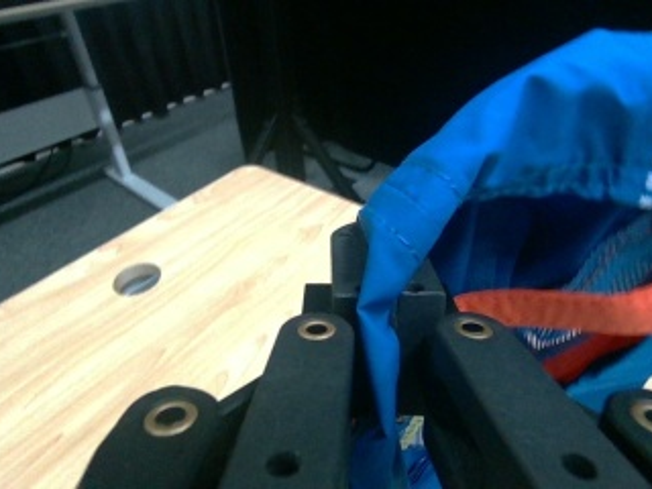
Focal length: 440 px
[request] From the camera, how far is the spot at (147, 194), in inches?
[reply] 66.3
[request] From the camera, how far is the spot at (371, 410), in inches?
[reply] 3.1
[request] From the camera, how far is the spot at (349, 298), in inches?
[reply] 3.2
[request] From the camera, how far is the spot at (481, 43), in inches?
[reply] 46.9
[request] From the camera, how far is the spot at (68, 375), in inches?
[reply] 15.1
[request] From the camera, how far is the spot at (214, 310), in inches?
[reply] 17.1
